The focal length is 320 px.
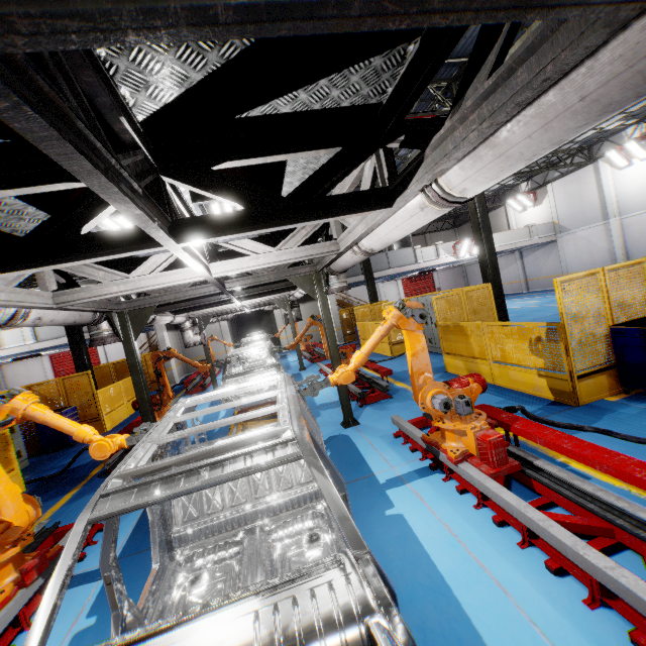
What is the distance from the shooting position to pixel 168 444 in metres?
3.91

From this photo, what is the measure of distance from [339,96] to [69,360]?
35.4 metres

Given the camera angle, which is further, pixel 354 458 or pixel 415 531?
pixel 354 458

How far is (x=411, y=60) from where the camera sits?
7.30 feet

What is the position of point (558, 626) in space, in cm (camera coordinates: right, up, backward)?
(172, -221, -235)

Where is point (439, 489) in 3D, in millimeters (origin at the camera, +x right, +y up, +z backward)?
(1518, -2163, -4207)

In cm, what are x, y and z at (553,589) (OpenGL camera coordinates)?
(187, -216, -262)

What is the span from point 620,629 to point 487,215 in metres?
11.0

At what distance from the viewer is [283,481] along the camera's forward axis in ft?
12.4

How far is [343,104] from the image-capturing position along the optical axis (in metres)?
2.61

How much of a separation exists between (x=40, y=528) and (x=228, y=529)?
135 inches

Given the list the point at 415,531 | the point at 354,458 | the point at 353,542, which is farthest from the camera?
the point at 354,458

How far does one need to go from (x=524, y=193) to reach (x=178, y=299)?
97.8 ft

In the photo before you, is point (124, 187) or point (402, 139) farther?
point (402, 139)

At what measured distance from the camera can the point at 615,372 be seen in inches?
226

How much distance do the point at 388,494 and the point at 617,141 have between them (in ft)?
86.9

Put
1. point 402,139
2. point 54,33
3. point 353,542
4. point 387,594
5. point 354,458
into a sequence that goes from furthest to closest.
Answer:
point 354,458
point 402,139
point 353,542
point 387,594
point 54,33

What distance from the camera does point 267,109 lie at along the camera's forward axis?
2.46m

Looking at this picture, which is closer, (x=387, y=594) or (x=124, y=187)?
(x=387, y=594)

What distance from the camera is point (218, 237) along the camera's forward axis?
2697 millimetres

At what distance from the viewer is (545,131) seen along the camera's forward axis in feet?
5.50

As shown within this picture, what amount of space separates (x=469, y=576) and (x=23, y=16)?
416 centimetres

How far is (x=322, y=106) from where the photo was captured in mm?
2576
